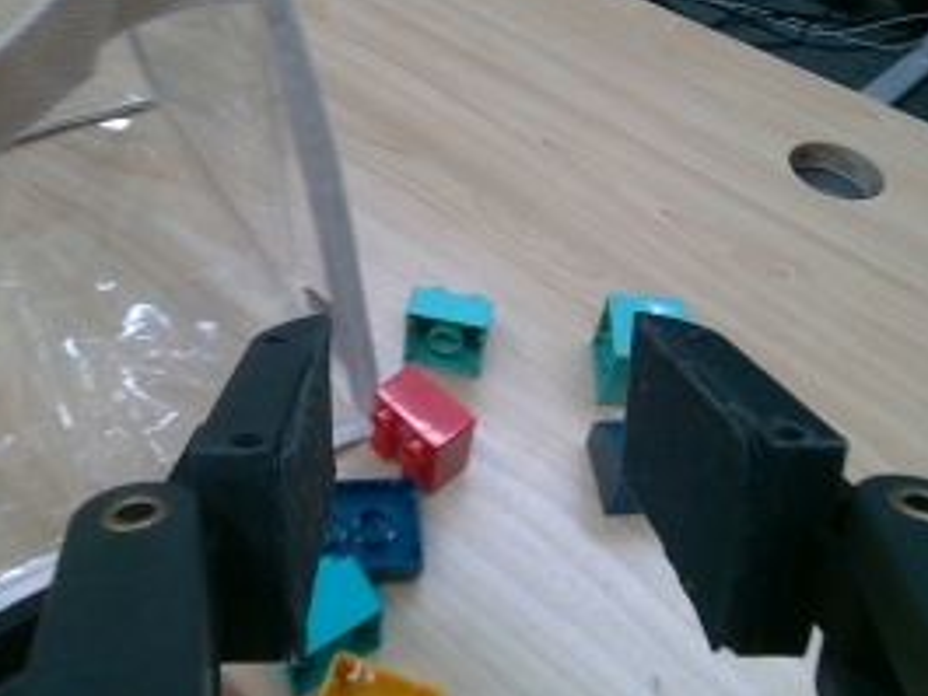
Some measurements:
Image-space vertical direction needed to move the blue block at pixel (372, 536) onto the teal block at pixel (449, 316): up or down? -> up
For grasp planning: is the width of the teal block at pixel (449, 316) more than 6 cm? Reply YES or NO. -> NO.
